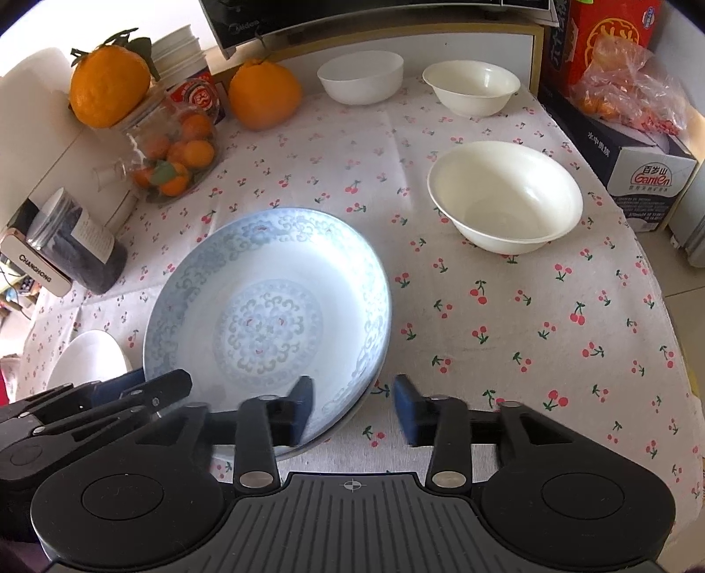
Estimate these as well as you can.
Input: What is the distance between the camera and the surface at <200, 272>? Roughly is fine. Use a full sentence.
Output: Looking through the camera, the surface at <200, 272> is about 24 cm away.
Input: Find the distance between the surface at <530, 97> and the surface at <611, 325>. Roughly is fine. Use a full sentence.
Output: The distance separating the surface at <530, 97> and the surface at <611, 325> is roughly 32 cm.
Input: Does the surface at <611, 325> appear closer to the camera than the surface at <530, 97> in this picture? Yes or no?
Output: Yes
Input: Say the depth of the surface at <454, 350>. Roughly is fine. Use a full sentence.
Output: The camera is separated from the surface at <454, 350> by 20 cm.
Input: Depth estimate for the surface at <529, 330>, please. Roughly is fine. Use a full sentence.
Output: The distance from the camera to the surface at <529, 330> is 20 cm.
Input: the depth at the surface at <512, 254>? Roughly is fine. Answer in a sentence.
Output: The distance between the camera and the surface at <512, 254> comes out to 21 cm.
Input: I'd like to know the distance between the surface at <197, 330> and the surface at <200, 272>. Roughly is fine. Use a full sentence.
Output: A straight line from the surface at <197, 330> to the surface at <200, 272> would be 5 cm long.
